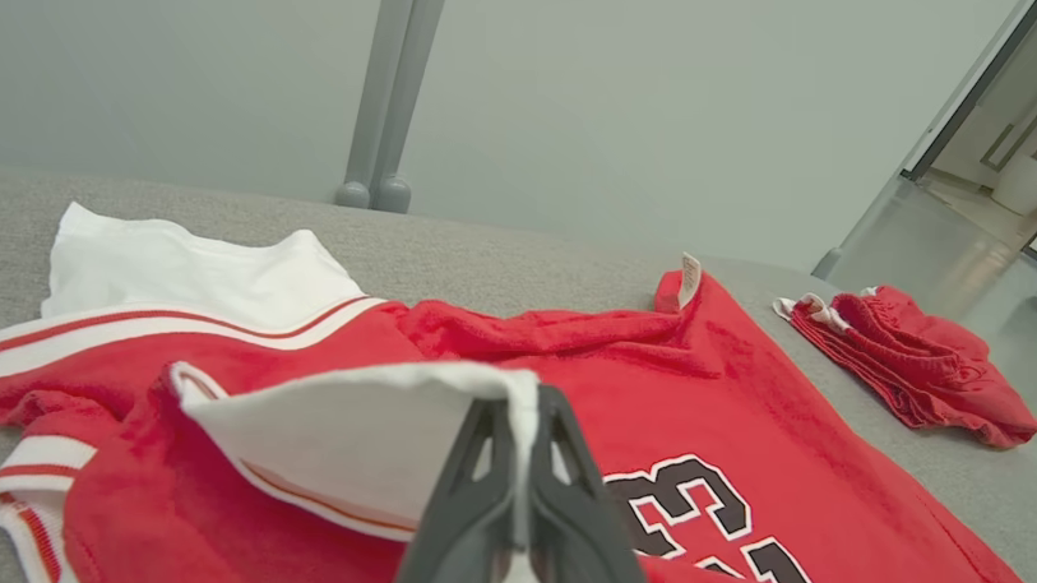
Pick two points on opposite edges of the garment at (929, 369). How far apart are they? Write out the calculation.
Actual span: about 16.4 cm
Edge pixels: (842, 293), (1015, 444)
Span in pixels = sqrt((1015 - 842)^2 + (444 - 293)^2) = 230 px
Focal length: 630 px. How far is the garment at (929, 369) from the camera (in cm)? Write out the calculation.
Depth = focal length * actual span / span in pixels = 630 * 16.4 / 230 = 44.9 cm
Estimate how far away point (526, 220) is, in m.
0.844
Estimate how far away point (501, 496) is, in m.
0.080
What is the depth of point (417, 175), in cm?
73.2
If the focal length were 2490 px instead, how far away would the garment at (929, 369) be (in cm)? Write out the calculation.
Depth = focal length * actual span / span in pixels = 2490 * 16.4 / 230 = 177.5 cm
